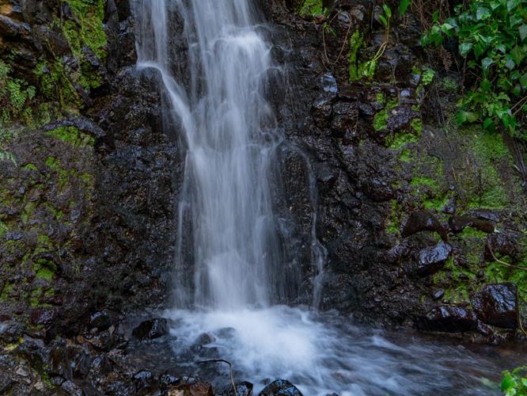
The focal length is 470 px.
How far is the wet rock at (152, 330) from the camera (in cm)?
398.8
